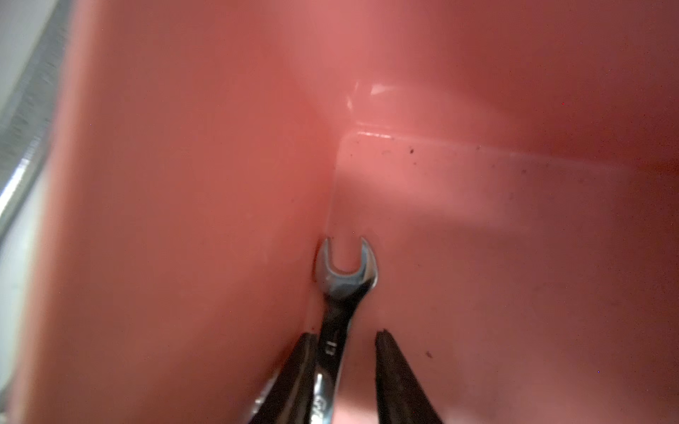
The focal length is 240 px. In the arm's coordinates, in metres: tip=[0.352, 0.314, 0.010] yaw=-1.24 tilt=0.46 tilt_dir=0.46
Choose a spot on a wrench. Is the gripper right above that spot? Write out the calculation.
Wrench: at (345, 289)
Spot straight below the gripper: (340, 347)
Gap right in the image ≈ 0.002 m
Gap up in the image ≈ 0.021 m
Image right, in the arm's axes = (cos(yaw), sin(yaw)) = (cos(-1.24), sin(-1.24)) = (0.325, -0.946)
Image up, in the arm's axes = (-sin(yaw), cos(yaw)) = (0.946, 0.325)
Move = gap right * image right + gap up * image up = 0.002 * (0.325, -0.946) + 0.021 * (0.946, 0.325) = (0.021, 0.005) m
New position = tip + move = (0.352, 0.314) + (0.021, 0.005) = (0.373, 0.319) m
Length of the move = sqrt(0.021^2 + 0.005^2) = 0.022 m
Lined up (within 0.02 m)? 0.022 >= 0.02, so no
